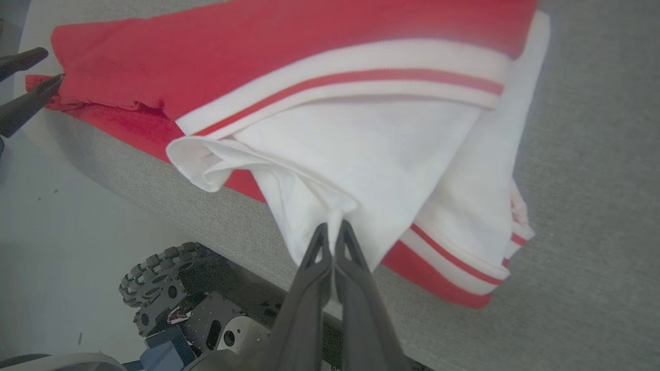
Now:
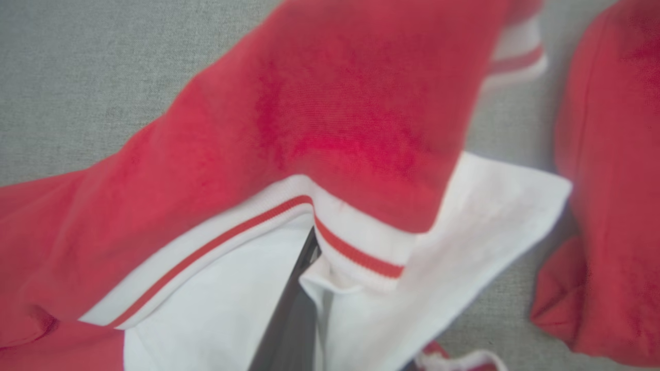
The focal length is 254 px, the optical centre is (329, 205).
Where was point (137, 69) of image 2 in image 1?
out of view
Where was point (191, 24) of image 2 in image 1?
out of view
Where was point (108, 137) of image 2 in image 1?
out of view
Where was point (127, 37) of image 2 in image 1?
out of view
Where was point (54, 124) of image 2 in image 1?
out of view
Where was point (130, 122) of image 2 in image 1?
out of view
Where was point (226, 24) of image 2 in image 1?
out of view
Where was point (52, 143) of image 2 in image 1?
out of view
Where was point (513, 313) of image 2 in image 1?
out of view
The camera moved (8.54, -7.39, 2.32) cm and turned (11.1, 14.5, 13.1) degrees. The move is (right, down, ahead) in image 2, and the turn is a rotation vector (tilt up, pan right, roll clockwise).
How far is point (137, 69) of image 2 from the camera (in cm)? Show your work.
Match in image 1: out of view, so can't triangulate
Estimated depth: about 14.6 cm
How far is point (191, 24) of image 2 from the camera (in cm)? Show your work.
Match in image 1: out of view, so can't triangulate
Estimated depth: about 14.9 cm
